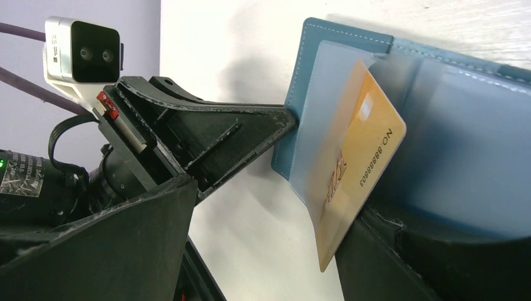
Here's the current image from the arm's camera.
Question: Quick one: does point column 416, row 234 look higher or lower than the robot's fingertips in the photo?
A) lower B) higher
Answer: A

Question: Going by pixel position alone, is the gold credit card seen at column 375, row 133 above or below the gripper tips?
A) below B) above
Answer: B

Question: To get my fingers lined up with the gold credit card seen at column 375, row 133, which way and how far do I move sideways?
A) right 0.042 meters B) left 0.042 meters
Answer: A

